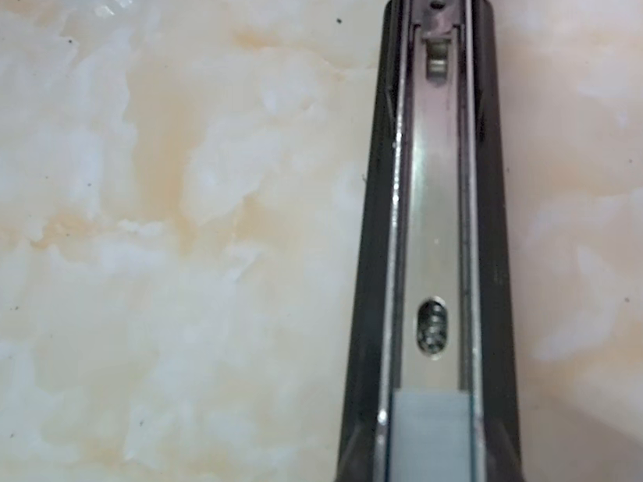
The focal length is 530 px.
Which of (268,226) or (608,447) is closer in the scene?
(608,447)

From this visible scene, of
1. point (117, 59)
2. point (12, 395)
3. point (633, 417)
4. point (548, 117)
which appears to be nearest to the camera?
point (633, 417)

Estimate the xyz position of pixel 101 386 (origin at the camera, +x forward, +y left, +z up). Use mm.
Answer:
(142, 49, -30)

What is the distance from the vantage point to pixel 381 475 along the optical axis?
79mm

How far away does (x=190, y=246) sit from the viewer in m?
0.148

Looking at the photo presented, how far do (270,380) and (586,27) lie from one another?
0.397 feet

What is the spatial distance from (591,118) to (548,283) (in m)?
0.044

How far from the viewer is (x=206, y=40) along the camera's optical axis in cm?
17.2

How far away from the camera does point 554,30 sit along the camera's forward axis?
135 mm

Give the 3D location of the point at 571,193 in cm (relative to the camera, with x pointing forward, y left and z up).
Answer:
(12.0, -6.2, 1.1)

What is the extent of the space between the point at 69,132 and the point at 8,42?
52 millimetres

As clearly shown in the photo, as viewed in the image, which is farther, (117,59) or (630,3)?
(117,59)

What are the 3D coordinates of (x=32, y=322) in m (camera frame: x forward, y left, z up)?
(0.155, 0.071, -0.017)

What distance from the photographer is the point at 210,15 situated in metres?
0.176

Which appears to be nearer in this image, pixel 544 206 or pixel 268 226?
pixel 544 206

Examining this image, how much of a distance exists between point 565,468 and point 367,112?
93 millimetres

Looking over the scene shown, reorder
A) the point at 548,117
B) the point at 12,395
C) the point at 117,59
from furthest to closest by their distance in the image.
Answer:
the point at 117,59 > the point at 12,395 > the point at 548,117

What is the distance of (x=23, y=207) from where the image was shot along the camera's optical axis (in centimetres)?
16.9

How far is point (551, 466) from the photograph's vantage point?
0.347 feet

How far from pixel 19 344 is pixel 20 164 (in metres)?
0.053

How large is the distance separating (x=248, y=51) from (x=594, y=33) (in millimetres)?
105

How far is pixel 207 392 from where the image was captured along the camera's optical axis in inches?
5.27

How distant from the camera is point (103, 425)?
0.139 meters
